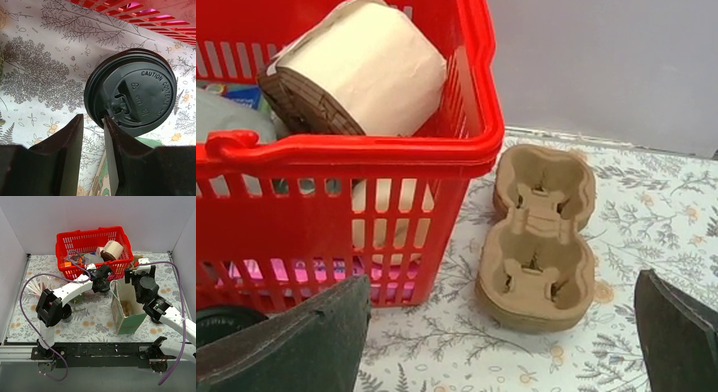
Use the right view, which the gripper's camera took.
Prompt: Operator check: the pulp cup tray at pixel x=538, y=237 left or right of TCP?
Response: Right.

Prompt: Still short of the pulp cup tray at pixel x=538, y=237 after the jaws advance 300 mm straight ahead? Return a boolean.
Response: False

